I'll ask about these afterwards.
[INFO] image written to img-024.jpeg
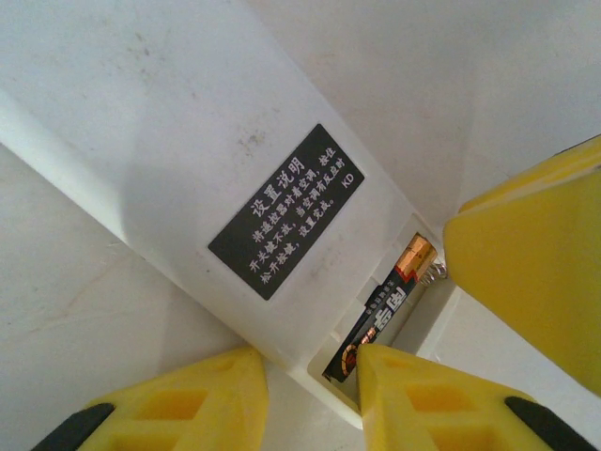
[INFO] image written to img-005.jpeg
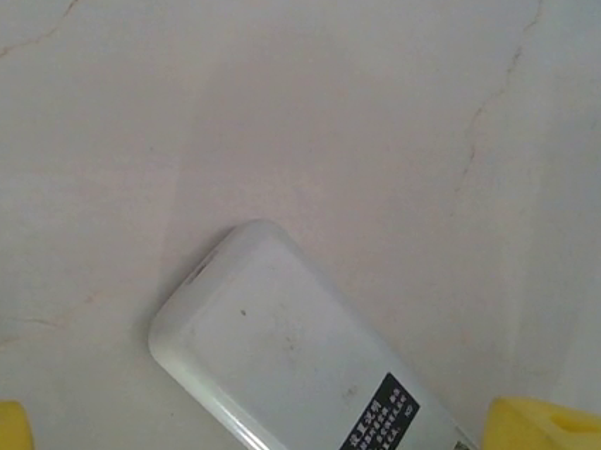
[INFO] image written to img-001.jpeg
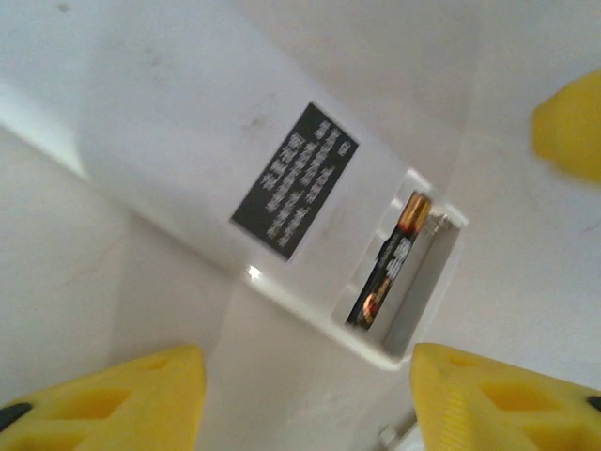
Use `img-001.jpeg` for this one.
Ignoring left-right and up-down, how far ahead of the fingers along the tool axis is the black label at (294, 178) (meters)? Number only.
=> 0.016
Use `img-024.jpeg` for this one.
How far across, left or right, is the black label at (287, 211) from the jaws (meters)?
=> 0.005 to the left
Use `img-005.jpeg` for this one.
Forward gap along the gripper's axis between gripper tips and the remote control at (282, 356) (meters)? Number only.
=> 0.057
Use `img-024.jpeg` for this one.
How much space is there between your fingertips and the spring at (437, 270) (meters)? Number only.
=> 0.045
